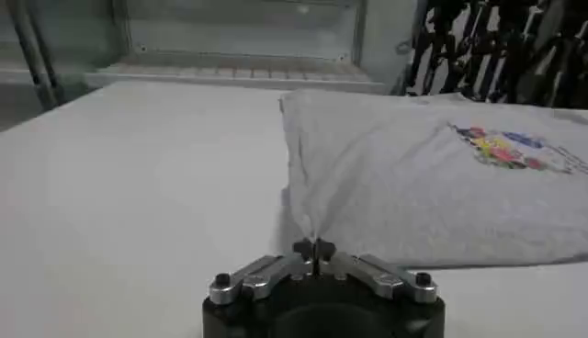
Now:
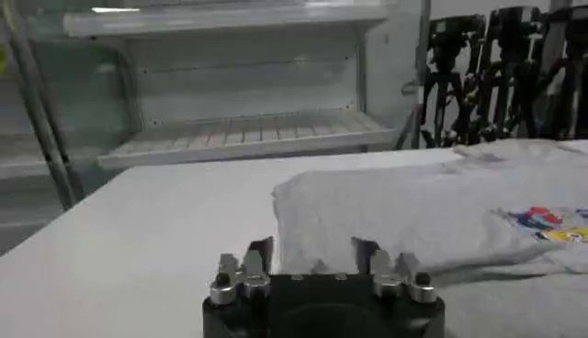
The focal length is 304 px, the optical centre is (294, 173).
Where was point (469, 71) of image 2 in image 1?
[465, 35]
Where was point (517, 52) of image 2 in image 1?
[514, 22]
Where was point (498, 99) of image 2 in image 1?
[487, 69]
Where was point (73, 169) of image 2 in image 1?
[58, 82]
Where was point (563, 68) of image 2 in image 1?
[555, 47]
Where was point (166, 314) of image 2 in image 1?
[155, 189]
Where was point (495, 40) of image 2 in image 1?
[496, 8]
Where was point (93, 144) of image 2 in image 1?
[78, 60]
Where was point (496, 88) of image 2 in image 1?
[488, 57]
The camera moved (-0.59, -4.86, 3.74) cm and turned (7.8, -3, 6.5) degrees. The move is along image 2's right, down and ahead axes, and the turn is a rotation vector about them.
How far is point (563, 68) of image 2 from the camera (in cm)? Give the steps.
In image 1: (555, 47)
Lens distortion: small
With the camera's turn undone = (555, 47) rotated by (-7.8, 3, -6.5) degrees = (555, 60)
Parallax in x = 555 - 563 = -8 px, too small to triangulate
Depth ≈ 117.5 cm
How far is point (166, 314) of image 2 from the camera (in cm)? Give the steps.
In image 1: (155, 189)
Lens distortion: small
With the camera's turn undone = (155, 189) rotated by (-7.8, 3, -6.5) degrees = (176, 245)
Parallax in y = 245 - 314 = -69 px
Pixels from centre = 245 - 173 = 72 px
Depth = (focal length * move down - pixels from centre * move ahead) / parallax = (304 * (-4.86) - 72 * 3.74) / (-69) = (-1477.44 - 269.28) / (-69) = -1746.72 / (-69) = 25.3 cm
